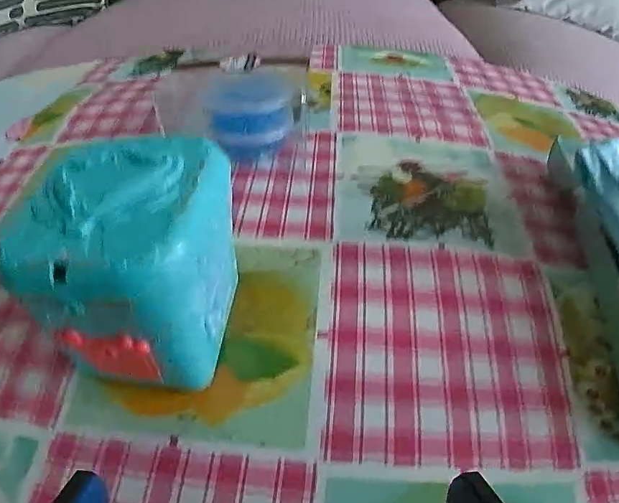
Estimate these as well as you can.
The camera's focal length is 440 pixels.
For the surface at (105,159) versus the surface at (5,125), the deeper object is the surface at (5,125).
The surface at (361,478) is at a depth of 15.5 centimetres.
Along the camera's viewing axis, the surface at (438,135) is 33.7 centimetres out.
